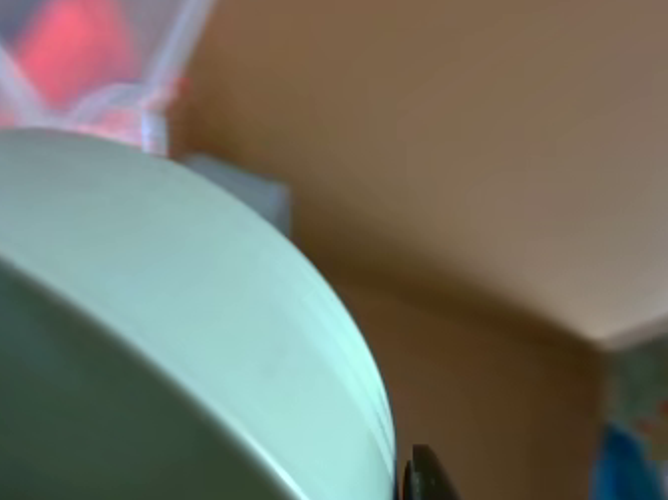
[request] Tell me the distance between the camera and the spot at pixel x=148, y=333. In centimeters, please.
[reply] 6.1 centimetres
[request] Compare the depth of the spot at pixel x=489, y=253 and the spot at pixel x=365, y=473; which is closer to the camera?
[reply] The spot at pixel x=365, y=473
[request] Any idea how far the spot at pixel x=505, y=453 is from the spot at pixel x=365, y=473 (centimeters)?
[reply] 124.5 centimetres
[request] What's the distance from my viewpoint to the spot at pixel x=441, y=204 (centimeters)?
[reply] 85.7 centimetres
[request] depth from camera for the spot at pixel x=505, y=453
In centimeters, please.
[reply] 121.7 centimetres
[request] From the camera, how far is the spot at pixel x=663, y=166 (centimeters)?
[reply] 63.5 centimetres
[request] Give an estimate of the distance between the spot at pixel x=489, y=253 and the spot at pixel x=417, y=389. In centimeters, please.
[reply] 40.4 centimetres
